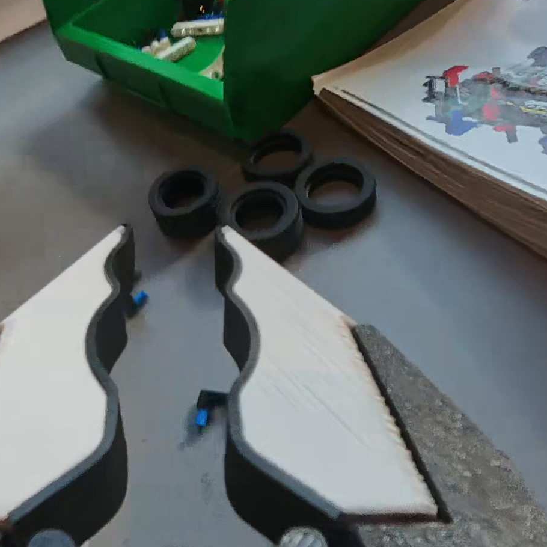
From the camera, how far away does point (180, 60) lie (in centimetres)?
39.4

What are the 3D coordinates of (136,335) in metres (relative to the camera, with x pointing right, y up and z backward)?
(-0.077, -0.034, -0.251)

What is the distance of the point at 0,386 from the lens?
0.073 metres

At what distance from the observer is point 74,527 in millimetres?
65

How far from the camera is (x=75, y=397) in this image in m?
0.074

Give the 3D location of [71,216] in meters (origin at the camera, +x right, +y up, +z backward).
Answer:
(-0.142, 0.039, -0.313)

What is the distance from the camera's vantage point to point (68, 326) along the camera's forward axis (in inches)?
3.48

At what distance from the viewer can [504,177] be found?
240mm

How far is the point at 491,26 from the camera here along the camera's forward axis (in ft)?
1.111

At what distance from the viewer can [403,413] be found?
83 millimetres

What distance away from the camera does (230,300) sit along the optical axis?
10.5 centimetres
